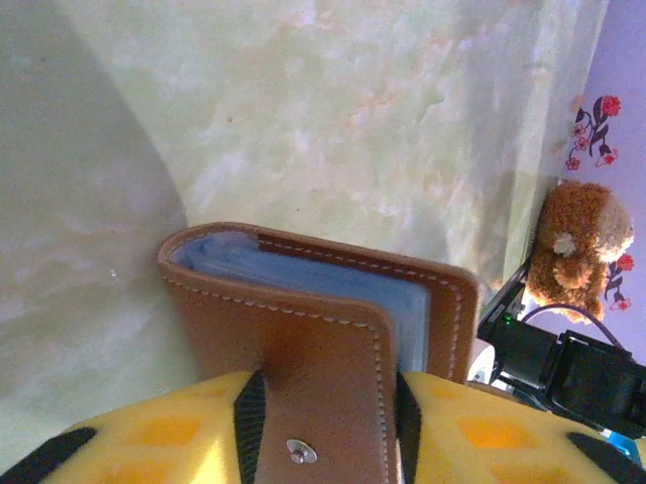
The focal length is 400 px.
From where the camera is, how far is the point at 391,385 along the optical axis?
0.084m

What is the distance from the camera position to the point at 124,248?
100mm

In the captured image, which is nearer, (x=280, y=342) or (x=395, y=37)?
(x=280, y=342)

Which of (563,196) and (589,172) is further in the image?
(589,172)

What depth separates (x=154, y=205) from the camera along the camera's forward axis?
10.3 cm

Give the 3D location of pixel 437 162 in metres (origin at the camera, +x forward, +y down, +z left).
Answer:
(0.227, -0.045, -0.066)

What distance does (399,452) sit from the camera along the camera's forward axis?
9.3 centimetres

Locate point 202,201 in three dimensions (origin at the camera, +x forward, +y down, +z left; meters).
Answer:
(0.114, -0.012, 0.035)

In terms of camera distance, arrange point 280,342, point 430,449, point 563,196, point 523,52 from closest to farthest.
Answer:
point 430,449, point 280,342, point 523,52, point 563,196

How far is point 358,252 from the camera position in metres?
0.097

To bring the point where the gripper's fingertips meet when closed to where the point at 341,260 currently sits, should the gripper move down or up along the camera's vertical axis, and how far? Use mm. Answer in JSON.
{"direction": "up", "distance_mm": 25}

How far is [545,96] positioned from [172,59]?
37.3 centimetres

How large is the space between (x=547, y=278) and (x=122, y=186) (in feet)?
1.794

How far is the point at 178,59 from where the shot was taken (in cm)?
9.7

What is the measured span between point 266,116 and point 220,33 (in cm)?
2.7

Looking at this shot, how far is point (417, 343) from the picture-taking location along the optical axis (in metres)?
0.092

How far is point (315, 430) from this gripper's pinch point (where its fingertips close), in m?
0.019

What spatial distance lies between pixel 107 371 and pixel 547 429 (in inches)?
4.09

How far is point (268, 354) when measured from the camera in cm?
9.5

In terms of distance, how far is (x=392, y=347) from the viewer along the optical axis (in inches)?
3.14

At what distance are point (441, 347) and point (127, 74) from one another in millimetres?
98

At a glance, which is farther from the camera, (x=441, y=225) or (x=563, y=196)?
(x=563, y=196)

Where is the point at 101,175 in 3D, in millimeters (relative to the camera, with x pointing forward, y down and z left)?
(91, -15, 51)

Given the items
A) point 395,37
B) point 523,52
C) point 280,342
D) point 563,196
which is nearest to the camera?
point 280,342

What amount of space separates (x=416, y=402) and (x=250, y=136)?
3.41 inches

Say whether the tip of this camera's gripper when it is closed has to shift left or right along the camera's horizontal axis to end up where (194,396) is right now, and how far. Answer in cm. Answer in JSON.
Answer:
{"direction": "left", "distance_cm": 2.5}

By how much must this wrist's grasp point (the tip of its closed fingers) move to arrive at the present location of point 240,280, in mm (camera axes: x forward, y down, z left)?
(0, -20, 21)
